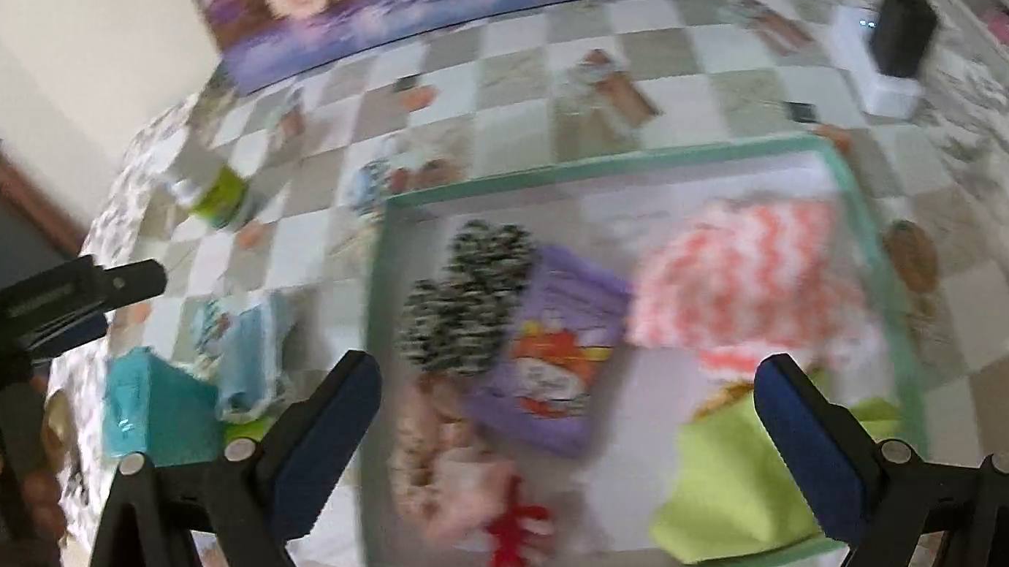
Width of the black-and-white scrunchie near (468,300) please.
=> 5.3 cm
Estimate how far the lime cloth near (731,497) lies from the black-and-white scrunchie near (468,300) in the physical scene.
=> 17.1 cm
Not the pixel distance, the real one: how far is the shallow green-rimmed tray near (600,169) from the purple sachet near (556,373)?
=> 12.9 cm
Length of the straight line joining the coral zigzag fleece cloth near (739,286) and the pink scrunchie near (446,468)?
=> 15.6 cm
